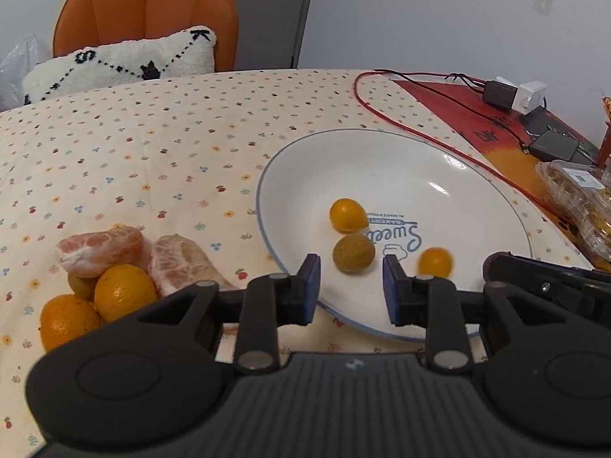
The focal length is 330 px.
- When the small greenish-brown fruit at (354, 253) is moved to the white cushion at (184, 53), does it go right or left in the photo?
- Left
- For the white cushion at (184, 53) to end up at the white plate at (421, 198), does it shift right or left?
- Right
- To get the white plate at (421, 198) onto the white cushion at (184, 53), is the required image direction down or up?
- Up
